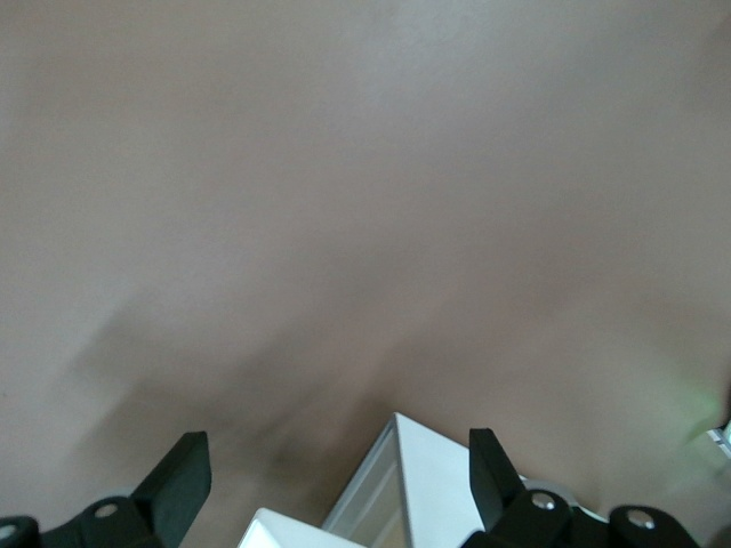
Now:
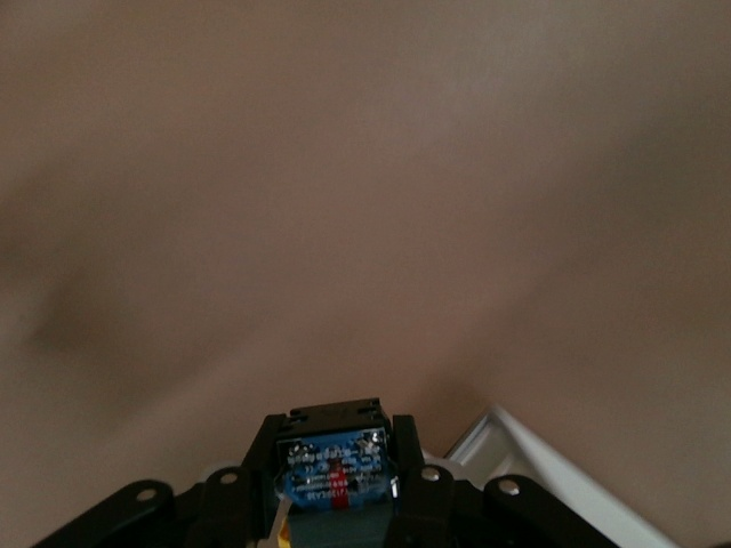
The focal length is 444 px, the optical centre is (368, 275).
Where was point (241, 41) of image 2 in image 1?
[124, 153]
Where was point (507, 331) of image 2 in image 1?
[397, 353]
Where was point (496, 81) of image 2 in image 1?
[347, 150]
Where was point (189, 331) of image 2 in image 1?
[138, 389]
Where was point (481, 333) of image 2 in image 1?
[375, 358]
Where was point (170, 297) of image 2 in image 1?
[117, 365]
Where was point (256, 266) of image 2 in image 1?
[179, 331]
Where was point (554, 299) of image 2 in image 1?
[433, 323]
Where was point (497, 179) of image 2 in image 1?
[364, 232]
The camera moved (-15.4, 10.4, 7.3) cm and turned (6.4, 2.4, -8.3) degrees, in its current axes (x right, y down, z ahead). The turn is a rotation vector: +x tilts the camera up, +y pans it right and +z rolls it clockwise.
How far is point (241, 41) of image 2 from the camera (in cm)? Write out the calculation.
Same point in image 1: (124, 153)
Lens distortion: small
With the camera's turn undone = (124, 153) rotated by (-6.4, -2.4, 8.3) degrees = (123, 168)
Parallax in y = 168 - 41 = 127 px
Pixels from centre = 168 - 275 = -107 px
Depth = (focal length * move down - pixels from centre * move ahead) / parallax = (444 * 10.4 - (-107) * 7.3) / 127 = (4617.6 - (-781.1)) / 127 = 5398.7 / 127 = 42.5 cm
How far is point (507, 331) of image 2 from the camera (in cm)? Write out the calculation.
Same point in image 1: (397, 353)
Lens distortion: small
With the camera's turn undone = (397, 353) rotated by (-6.4, -2.4, 8.3) degrees = (363, 407)
Parallax in x = 363 - 507 = -144 px
Pixels from centre = 363 - 368 = -5 px
Depth = (focal length * move right - pixels from centre * move ahead) / parallax = (444 * (-15.4) - (-5) * 7.3) / (-144) = (-6837.6 - (-36.5)) / (-144) = -6801.1 / (-144) = 47.2 cm
